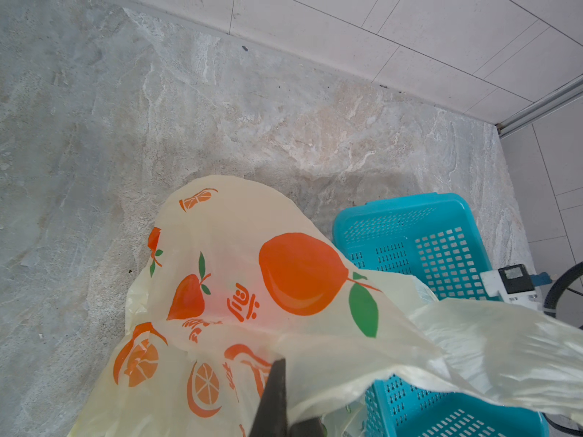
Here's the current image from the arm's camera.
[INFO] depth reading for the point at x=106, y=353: 25.8 cm
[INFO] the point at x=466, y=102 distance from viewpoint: 61.9 cm
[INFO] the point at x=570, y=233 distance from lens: 58.1 cm
